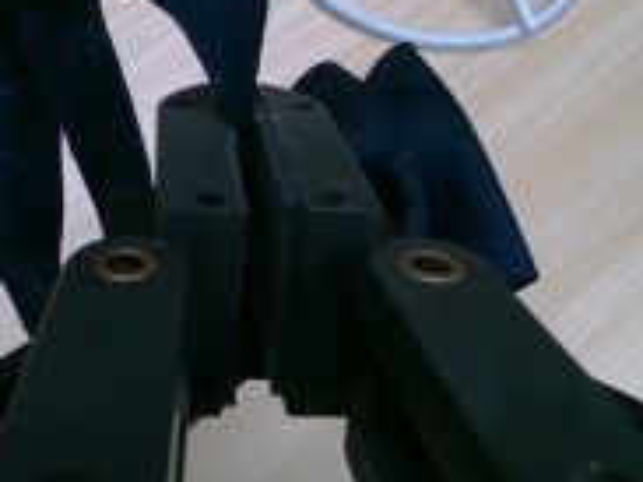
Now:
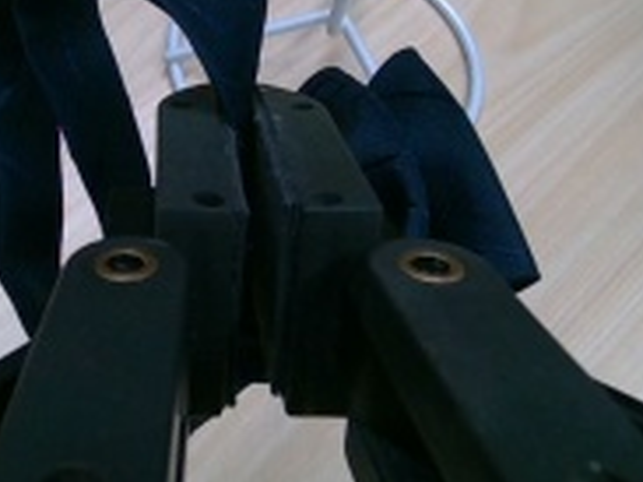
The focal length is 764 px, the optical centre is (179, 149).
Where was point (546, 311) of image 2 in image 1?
out of view
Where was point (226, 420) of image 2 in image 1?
hidden
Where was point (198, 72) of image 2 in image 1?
out of view
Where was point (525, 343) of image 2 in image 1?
on the gripper
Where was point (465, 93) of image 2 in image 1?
out of view
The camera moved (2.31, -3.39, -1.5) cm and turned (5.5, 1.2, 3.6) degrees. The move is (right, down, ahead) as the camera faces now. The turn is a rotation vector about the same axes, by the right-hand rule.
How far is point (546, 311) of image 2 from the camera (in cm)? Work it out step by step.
Same point in image 1: out of view, so can't triangulate
Depth by eye ~ 28.3 cm
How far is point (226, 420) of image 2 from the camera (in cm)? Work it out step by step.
Same point in image 1: hidden, so can't triangulate
Depth by eye ~ 25.6 cm
